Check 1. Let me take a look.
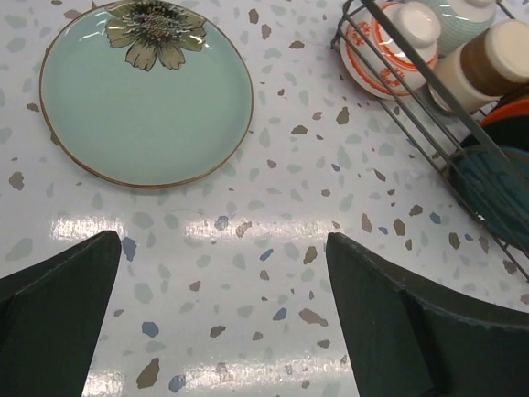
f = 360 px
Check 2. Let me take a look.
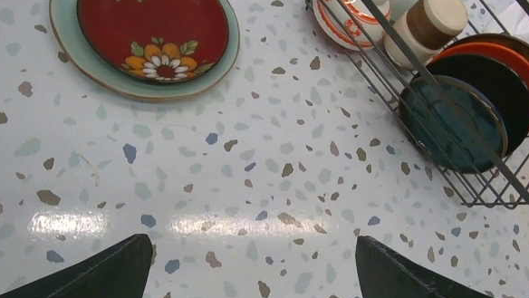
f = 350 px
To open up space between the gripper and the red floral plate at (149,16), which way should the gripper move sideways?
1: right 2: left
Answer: 1
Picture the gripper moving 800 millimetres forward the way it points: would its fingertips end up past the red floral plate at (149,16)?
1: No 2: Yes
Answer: 2
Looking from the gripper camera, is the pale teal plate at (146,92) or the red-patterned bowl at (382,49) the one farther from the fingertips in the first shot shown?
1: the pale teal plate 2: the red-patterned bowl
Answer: 2
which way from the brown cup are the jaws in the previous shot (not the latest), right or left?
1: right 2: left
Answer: 2
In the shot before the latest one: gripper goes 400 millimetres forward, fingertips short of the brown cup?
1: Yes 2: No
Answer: 2
